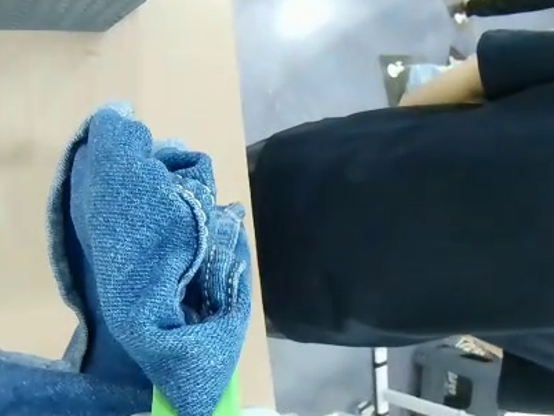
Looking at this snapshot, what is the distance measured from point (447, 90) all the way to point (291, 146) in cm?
22.2

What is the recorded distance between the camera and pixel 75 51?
1.579 feet

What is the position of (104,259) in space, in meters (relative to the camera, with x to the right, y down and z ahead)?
(-0.042, 0.012, 0.115)

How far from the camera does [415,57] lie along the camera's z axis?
215.8 cm

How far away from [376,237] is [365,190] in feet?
0.184

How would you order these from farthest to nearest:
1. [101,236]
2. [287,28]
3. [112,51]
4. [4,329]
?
[287,28] → [112,51] → [4,329] → [101,236]

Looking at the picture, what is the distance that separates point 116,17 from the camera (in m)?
0.448

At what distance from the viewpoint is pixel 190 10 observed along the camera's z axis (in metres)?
0.564

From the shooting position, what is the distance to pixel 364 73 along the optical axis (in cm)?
195.0

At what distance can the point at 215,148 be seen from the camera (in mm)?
580

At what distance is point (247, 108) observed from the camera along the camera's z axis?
1610 millimetres

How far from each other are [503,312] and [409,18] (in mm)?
1981

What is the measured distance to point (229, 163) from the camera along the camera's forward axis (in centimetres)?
58.8

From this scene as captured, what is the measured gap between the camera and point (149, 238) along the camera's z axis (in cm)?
11.7

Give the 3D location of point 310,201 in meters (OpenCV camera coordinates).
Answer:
(0.043, -0.008, 0.628)

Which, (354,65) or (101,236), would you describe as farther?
(354,65)

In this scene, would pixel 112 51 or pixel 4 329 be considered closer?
pixel 4 329

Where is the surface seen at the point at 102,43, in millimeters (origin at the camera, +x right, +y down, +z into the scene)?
(-189, -182, 499)

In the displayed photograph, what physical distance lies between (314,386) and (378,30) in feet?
4.798

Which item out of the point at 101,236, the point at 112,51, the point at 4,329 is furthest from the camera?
the point at 112,51

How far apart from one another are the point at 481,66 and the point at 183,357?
51.4 centimetres

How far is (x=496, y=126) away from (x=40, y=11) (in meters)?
0.465

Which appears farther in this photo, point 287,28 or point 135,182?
point 287,28
